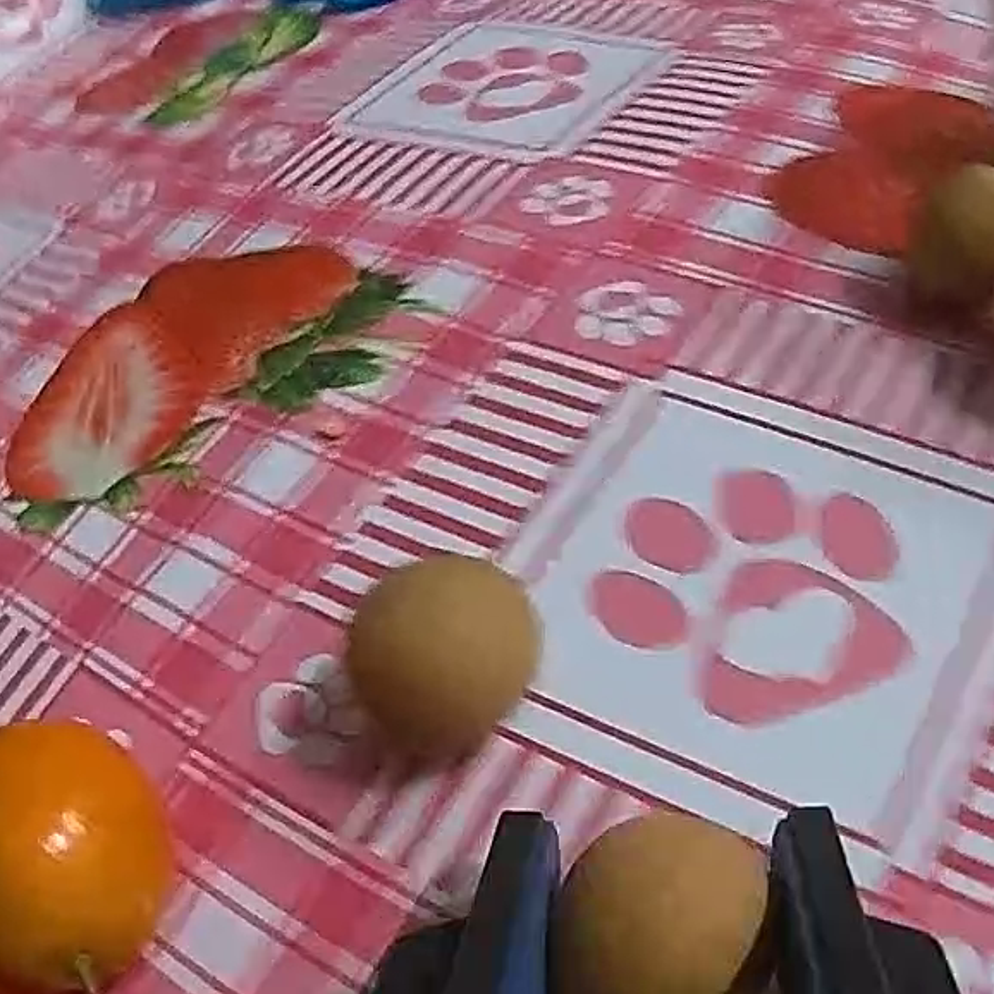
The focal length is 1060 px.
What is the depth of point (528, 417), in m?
0.181
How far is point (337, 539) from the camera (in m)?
0.169
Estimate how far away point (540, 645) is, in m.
0.140
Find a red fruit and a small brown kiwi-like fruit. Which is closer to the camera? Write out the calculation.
Red fruit: at (126, 394), depth ≈ 19.8 cm
Small brown kiwi-like fruit: at (441, 650), depth ≈ 12.9 cm
Comparison: 12.9 < 19.8
Answer: small brown kiwi-like fruit
